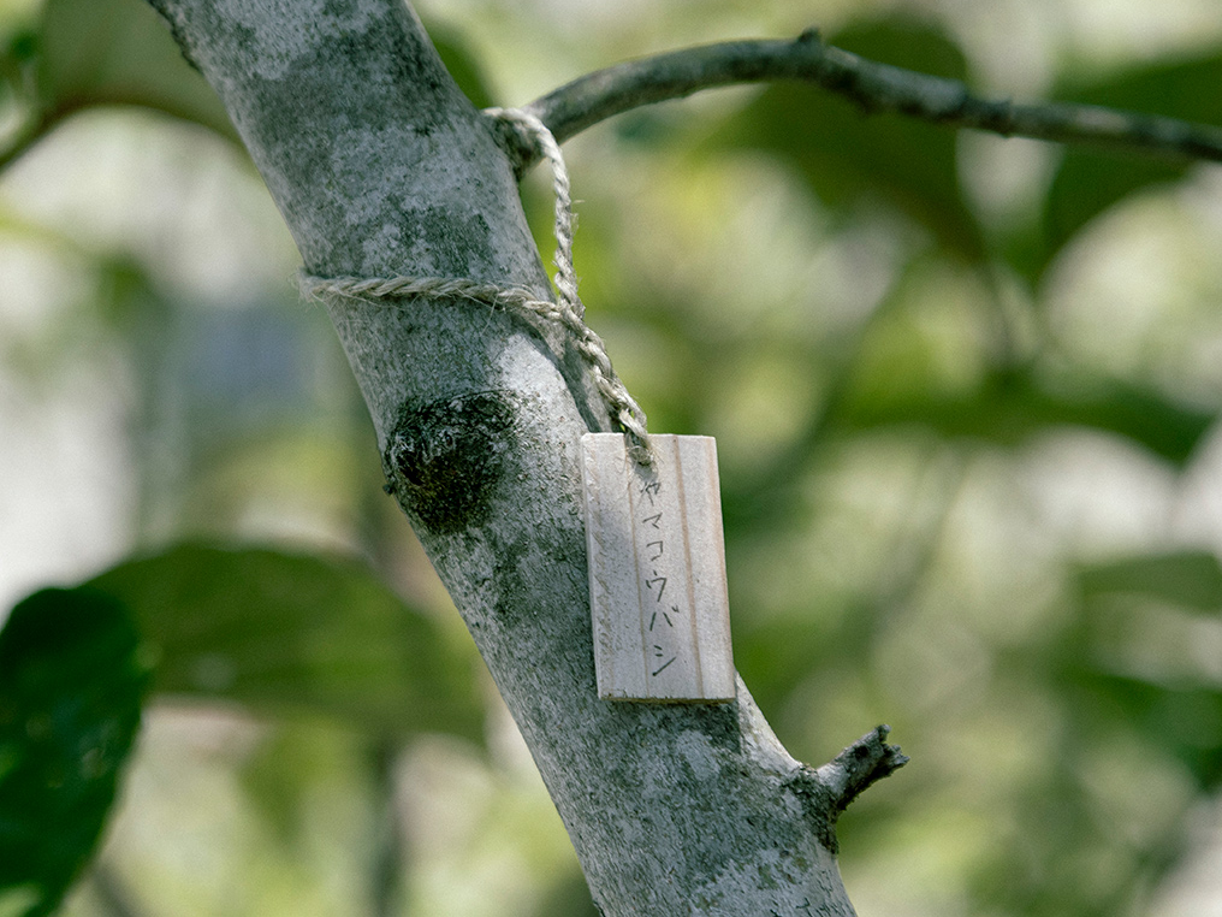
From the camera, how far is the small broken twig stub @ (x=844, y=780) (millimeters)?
Approximately 287 millimeters.
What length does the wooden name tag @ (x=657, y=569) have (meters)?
Approximately 0.06 meters.
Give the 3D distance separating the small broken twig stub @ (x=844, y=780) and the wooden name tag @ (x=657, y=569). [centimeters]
Approximately 6 centimeters.
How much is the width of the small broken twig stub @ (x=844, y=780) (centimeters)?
Approximately 1 centimeter.
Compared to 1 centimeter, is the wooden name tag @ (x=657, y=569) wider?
Yes.
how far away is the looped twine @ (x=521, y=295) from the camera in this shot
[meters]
Approximately 0.30 meters.
